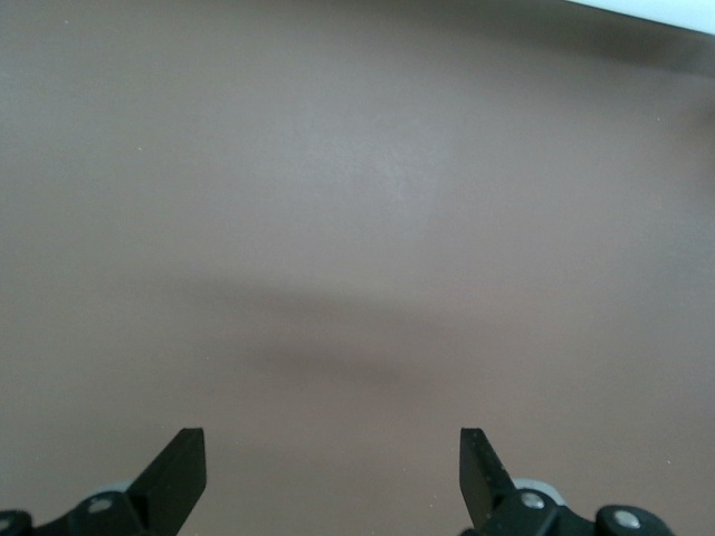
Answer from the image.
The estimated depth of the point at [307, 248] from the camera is 56 cm.
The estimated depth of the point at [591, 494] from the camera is 62 cm.
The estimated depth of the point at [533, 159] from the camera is 55 cm.
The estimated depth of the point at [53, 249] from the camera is 55 cm.
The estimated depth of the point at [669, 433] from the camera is 61 cm.
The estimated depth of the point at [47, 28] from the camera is 52 cm.
